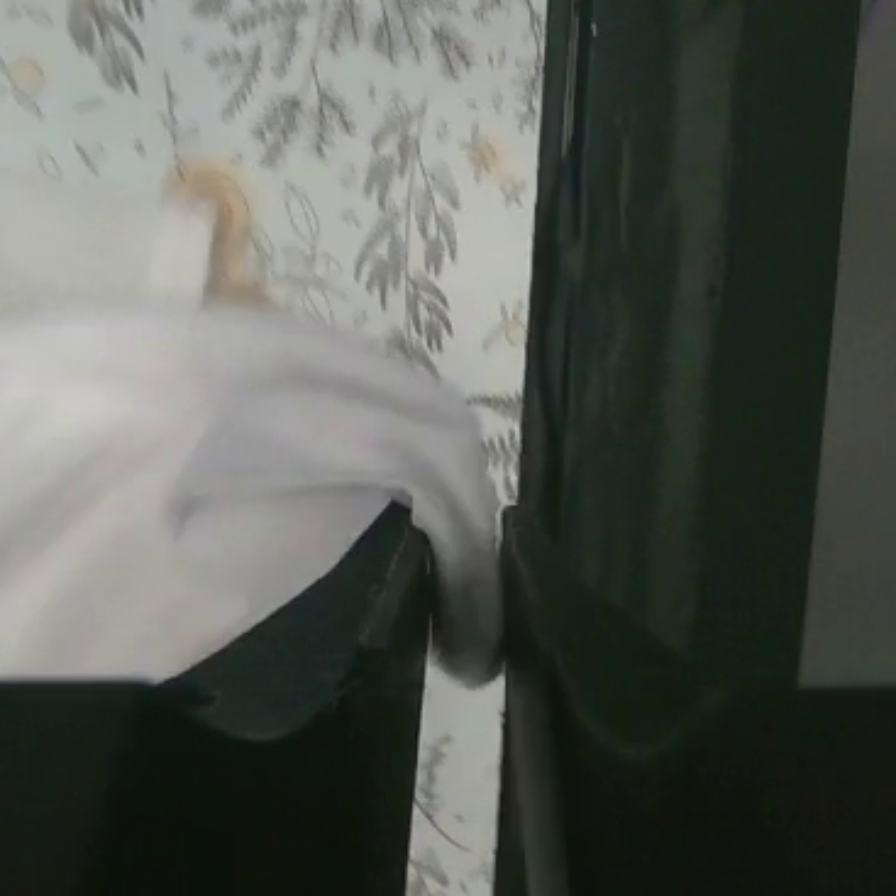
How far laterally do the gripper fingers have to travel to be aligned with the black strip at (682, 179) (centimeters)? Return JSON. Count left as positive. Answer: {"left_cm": -8.2}
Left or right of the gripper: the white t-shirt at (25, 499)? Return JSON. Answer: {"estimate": "left"}
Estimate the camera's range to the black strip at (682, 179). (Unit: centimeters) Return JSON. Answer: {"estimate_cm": 36.4}
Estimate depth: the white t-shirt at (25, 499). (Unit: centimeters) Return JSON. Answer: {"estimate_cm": 25.5}
